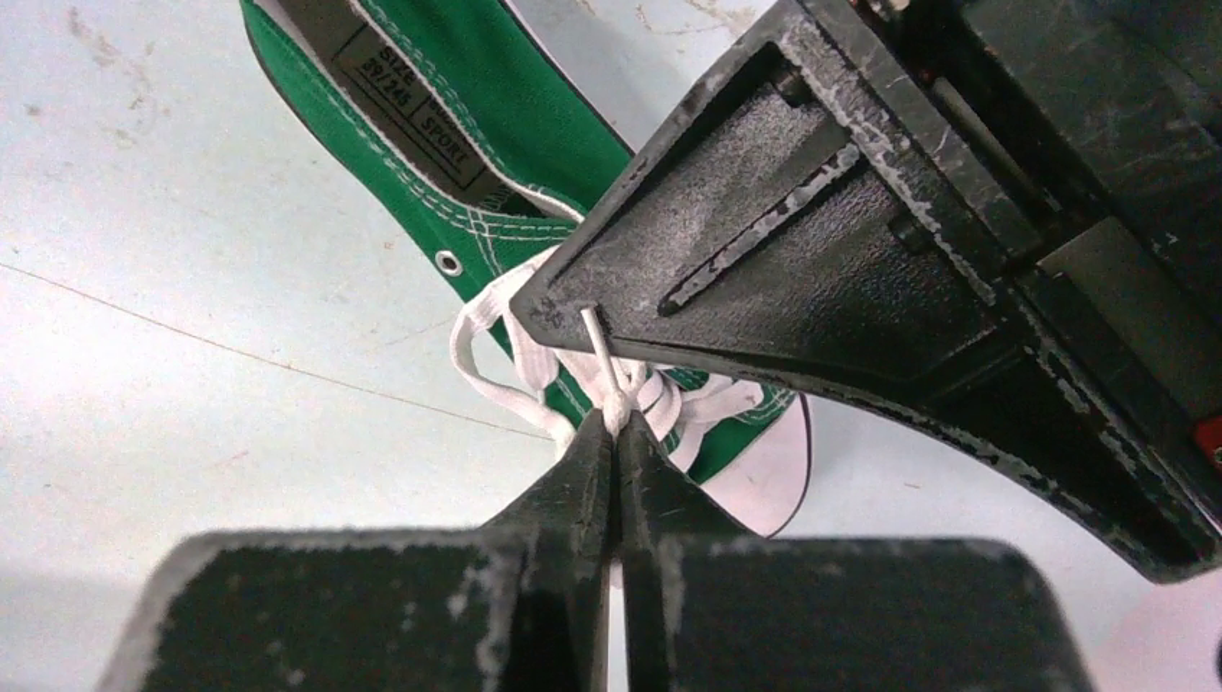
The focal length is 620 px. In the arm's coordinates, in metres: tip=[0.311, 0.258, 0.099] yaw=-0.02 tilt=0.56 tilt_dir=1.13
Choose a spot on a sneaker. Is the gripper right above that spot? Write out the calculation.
Sneaker: pixel (421, 85)
Going straight down, the gripper lands at: (554, 307)
Error right in the picture ≈ -0.037 m
Error up in the picture ≈ 0.076 m
Picture right, in the arm's axes = (cos(yaw), sin(yaw)) = (cos(-0.02), sin(-0.02)) = (1.000, -0.020)
Picture up, in the arm's axes = (-sin(yaw), cos(yaw)) = (0.020, 1.000)
Move = error right × picture right + error up × picture up = -0.037 × (1.000, -0.020) + 0.076 × (0.020, 1.000) = (-0.035, 0.077) m
Goal = tip + move = (0.311, 0.258) + (-0.035, 0.077) = (0.276, 0.335) m
Distance to move = √((-0.035)² + 0.077²) = 0.085 m
Lined up (within 0.02 m)? 0.085 ≥ 0.02, so no
